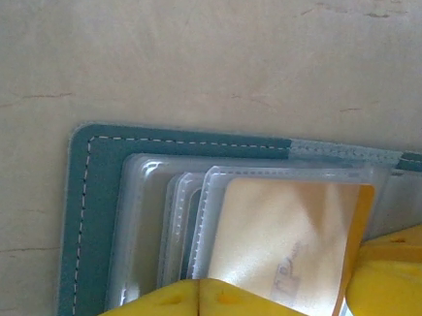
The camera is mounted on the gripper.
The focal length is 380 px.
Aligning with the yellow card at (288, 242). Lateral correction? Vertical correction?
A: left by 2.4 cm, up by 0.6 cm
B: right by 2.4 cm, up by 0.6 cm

B: right by 2.4 cm, up by 0.6 cm

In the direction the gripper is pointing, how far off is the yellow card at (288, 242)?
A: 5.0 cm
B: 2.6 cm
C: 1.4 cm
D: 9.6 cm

C: 1.4 cm

